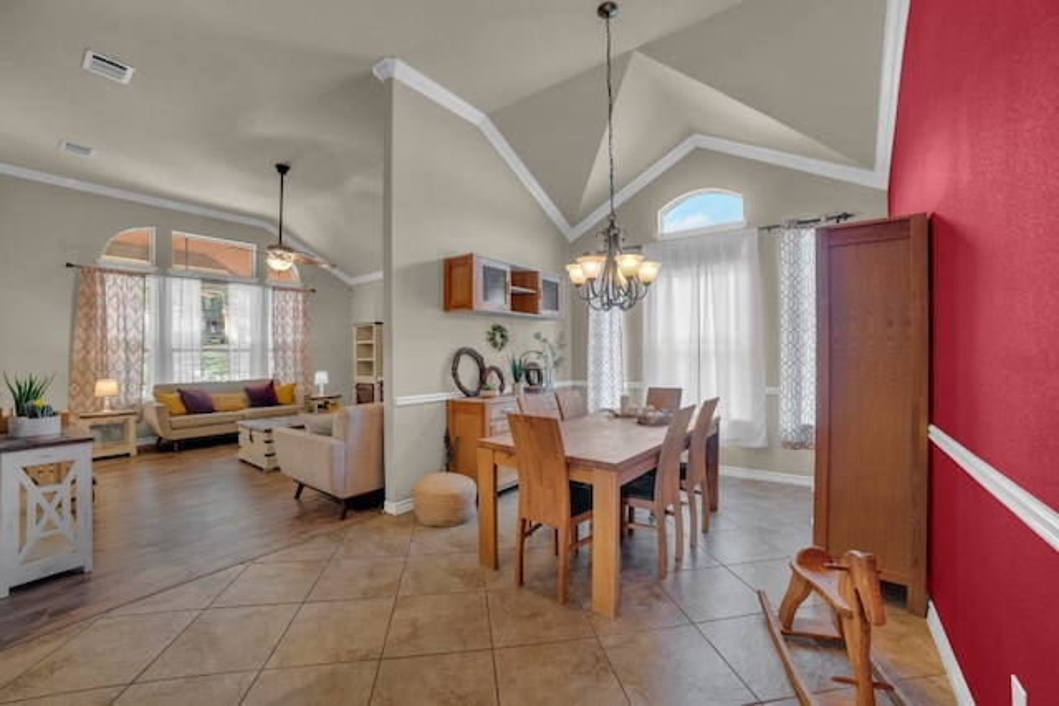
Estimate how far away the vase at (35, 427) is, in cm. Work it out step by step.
Edges: (8, 427), (62, 425)
True span ≈ 30.8 cm
Apparent span = sqrt((62 - 8)^2 + (427 - 425)^2) = 54 px
Focal length ≈ 450 px
Depth = focal length * true span / apparent span = 450 * 30.8 / 54 = 256.7 cm
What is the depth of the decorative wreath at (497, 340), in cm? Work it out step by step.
Edges: (498, 323), (498, 352)
True span ≈ 30.6 cm
Apparent span = 352 - 323 = 29 px
Depth = focal length * true span / apparent span = 450 * 30.6 / 29 = 474.8 cm
